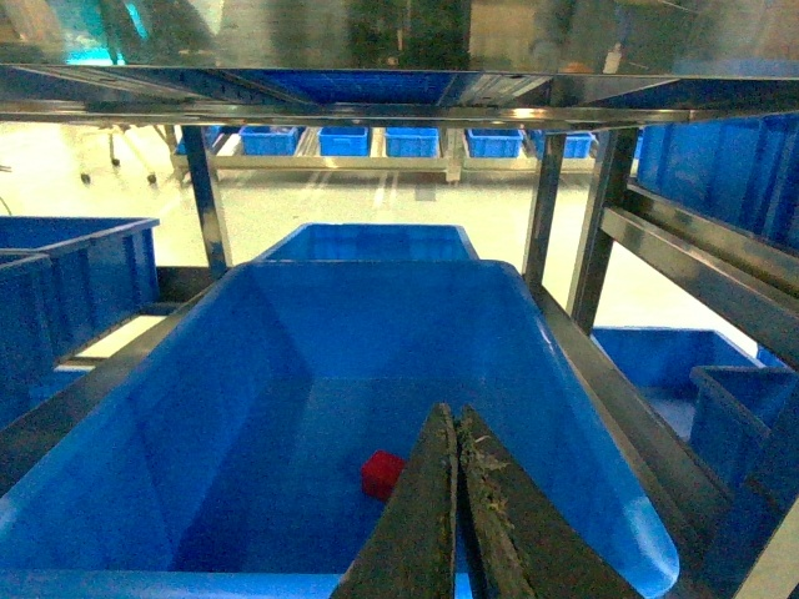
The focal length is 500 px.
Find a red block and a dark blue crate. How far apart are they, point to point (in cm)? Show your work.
Red block: at (376, 487), depth: about 47.2 cm
Dark blue crate: at (101, 256), depth: about 87.2 cm
Gap in the image plane: about 56.9 cm
Depth gap = 87.2 - 47.2 = 40.0 cm
Total distance = sqrt(gap in the image plane^2 + depth gap^2) = sqrt(56.9^2 + 40.0^2) = 69.6 cm
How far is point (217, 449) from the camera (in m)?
0.490
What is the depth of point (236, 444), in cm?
53.5
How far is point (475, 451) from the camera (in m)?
0.087
